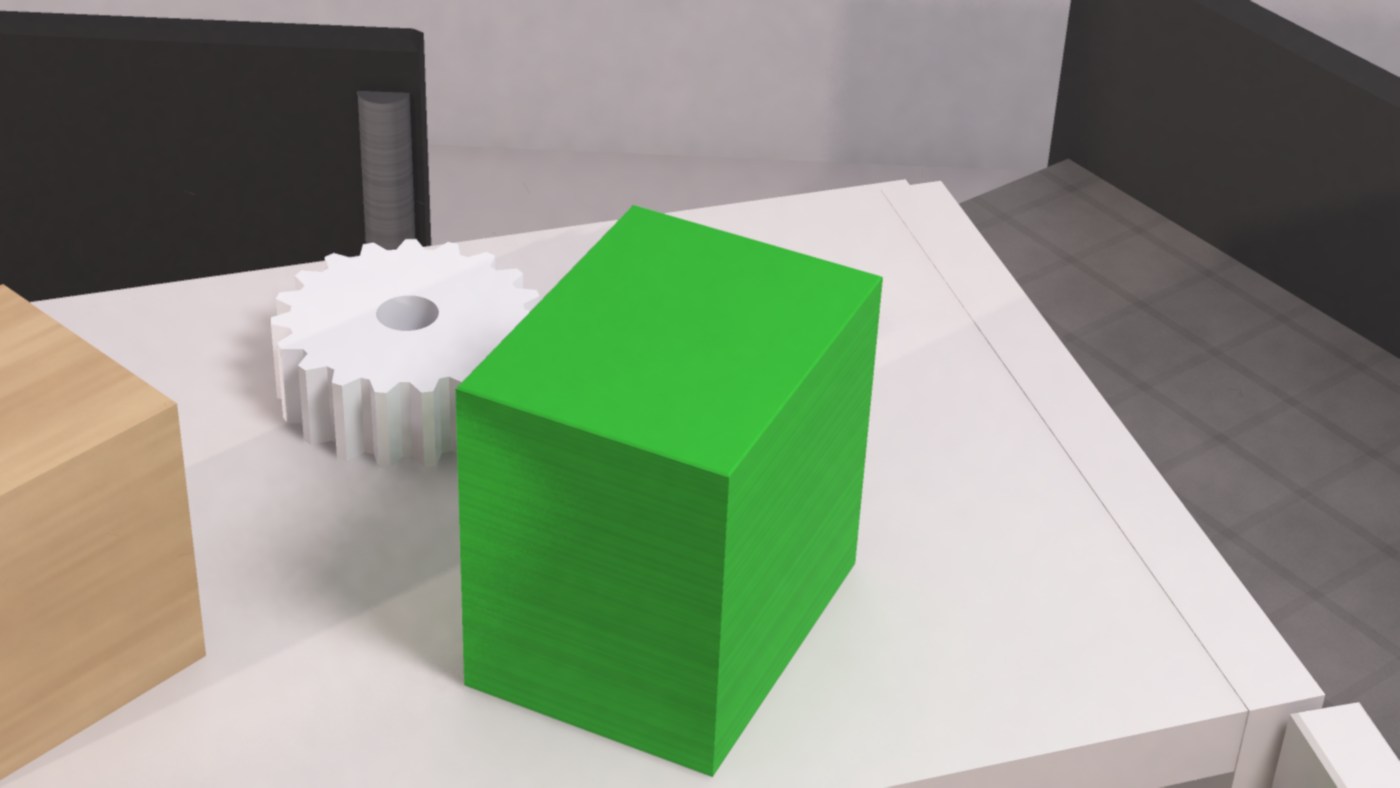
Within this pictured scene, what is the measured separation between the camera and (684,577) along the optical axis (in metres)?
0.401

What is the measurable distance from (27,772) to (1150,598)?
210mm

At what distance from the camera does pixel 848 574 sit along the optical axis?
0.470m

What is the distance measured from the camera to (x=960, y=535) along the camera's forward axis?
481 millimetres

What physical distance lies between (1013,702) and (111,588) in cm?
16.2

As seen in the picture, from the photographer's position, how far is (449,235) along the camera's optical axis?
2.699 metres

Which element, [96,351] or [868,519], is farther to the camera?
[868,519]

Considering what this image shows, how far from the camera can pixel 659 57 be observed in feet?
9.114

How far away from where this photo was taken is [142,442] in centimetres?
40.9

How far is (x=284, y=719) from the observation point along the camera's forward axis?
1.421ft

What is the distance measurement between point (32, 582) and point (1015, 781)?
0.175m

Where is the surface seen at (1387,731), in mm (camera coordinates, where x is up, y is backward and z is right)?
(-113, -816, 231)

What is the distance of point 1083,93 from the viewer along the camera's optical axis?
108.8cm

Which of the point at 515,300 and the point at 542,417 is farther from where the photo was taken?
the point at 515,300

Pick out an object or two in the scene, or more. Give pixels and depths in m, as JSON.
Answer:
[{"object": "gear", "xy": [390, 346], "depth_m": 0.493}]

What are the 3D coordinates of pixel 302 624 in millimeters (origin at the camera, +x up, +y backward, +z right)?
(-43, -453, -74)

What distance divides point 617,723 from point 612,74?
2.404m
